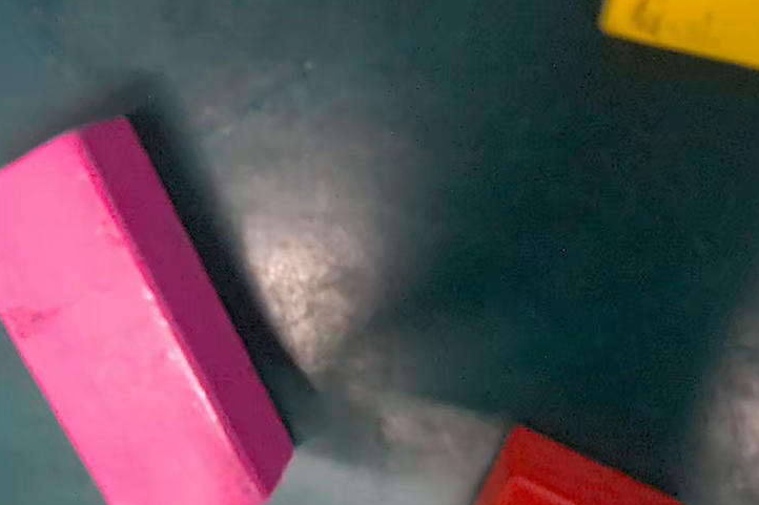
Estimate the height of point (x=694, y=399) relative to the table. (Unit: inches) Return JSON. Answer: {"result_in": 0}
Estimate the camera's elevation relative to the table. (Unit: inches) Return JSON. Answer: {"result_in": 4}
